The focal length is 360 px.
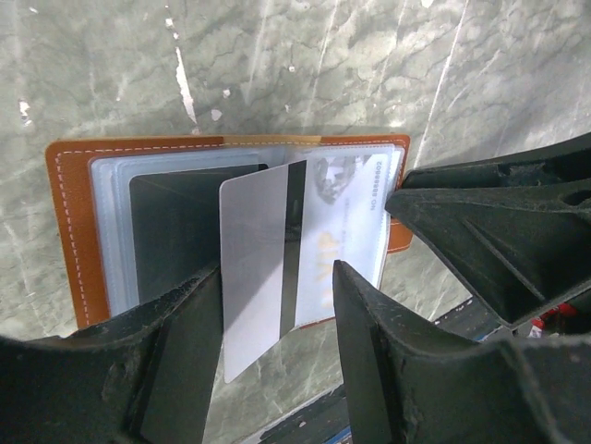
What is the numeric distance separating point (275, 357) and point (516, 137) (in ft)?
0.705

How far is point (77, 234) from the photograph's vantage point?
12.5cm

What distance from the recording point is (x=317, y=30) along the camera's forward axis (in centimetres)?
14.2

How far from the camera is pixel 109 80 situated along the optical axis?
11.4cm

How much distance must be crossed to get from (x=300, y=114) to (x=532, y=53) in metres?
0.165

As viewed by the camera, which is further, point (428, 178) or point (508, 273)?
point (428, 178)

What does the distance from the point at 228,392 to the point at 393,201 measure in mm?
137

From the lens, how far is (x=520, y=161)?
0.162 m

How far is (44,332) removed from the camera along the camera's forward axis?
13.5 centimetres

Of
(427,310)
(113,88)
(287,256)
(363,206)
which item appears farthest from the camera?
(427,310)

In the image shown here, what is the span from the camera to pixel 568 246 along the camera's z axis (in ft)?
0.460

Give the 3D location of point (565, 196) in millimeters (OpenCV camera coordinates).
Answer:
(98, -10, 130)

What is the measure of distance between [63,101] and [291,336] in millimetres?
158

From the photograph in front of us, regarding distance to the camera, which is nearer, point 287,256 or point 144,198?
point 144,198

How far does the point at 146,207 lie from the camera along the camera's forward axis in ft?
0.413

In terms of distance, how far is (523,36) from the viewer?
206 mm

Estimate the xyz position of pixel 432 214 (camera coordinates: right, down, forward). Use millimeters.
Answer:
(65, -5, 169)

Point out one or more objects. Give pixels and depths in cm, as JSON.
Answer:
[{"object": "brown leather wallet", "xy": [69, 232], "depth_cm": 12.5}, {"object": "pale grey credit card", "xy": [254, 260], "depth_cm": 14.2}, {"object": "printed card", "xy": [351, 213], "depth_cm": 17.7}]
